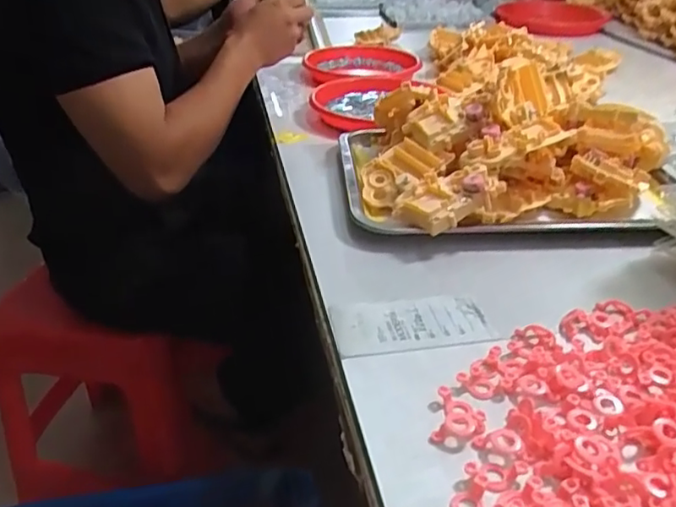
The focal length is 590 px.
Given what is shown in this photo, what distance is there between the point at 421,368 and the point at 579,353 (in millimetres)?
111

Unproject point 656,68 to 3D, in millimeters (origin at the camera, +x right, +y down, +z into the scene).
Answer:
(600, -350, 1116)

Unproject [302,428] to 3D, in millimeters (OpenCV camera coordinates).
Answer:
(-74, 361, 1219)

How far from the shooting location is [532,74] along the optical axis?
0.640 meters

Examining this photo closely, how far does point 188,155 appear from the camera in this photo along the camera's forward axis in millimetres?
754

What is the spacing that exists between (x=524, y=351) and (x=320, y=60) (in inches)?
32.84

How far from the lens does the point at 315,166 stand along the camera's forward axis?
0.723 meters

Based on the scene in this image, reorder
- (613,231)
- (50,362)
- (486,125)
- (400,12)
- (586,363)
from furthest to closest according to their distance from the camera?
(400,12)
(50,362)
(486,125)
(613,231)
(586,363)

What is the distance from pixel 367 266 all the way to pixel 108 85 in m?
0.364

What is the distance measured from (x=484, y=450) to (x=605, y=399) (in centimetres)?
9.1

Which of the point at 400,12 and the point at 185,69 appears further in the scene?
the point at 400,12

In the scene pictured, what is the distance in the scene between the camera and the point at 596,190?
577 mm

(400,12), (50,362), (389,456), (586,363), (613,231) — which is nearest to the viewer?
(389,456)

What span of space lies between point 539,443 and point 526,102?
15.52 inches

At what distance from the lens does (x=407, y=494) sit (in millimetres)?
320

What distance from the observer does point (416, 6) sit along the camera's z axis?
152.0 cm

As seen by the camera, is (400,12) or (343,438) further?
(400,12)

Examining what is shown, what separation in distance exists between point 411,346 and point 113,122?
0.464 meters

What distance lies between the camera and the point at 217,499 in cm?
96.9

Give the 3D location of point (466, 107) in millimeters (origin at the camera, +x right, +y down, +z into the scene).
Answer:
(137, -156, 633)

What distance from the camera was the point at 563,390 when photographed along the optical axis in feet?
1.260

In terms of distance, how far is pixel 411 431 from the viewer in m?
0.360

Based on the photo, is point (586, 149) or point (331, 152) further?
point (331, 152)
